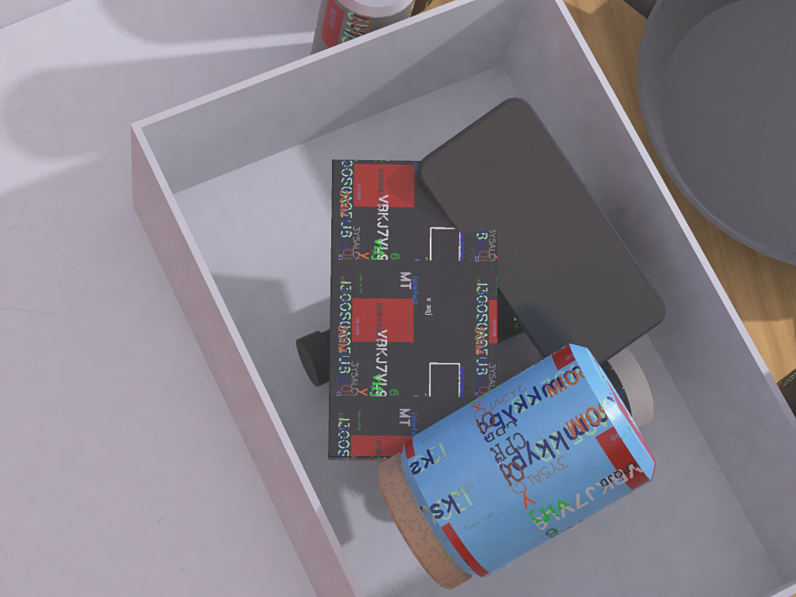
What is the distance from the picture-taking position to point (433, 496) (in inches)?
32.59

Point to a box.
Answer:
[403, 311]

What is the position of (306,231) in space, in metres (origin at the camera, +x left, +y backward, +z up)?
(0.056, -1.033, 0.041)

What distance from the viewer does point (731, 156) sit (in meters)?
1.089

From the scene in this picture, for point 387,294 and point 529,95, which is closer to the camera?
point 387,294

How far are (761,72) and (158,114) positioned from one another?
422 millimetres

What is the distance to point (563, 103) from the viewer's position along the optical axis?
3.355 feet

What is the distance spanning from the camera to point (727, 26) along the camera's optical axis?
112.0cm

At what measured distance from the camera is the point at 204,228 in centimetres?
102.4

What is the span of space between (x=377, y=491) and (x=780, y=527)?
0.236 m

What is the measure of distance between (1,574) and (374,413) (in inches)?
9.24

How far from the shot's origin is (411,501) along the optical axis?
0.834 meters

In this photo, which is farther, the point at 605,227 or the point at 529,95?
the point at 529,95

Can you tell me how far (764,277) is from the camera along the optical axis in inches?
42.11

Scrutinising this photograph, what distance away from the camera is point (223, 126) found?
0.966 metres

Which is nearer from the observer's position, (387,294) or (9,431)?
(387,294)

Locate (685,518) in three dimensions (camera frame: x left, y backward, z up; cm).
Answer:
(-17.3, -100.8, -13.2)

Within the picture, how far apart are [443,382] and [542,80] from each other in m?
0.232
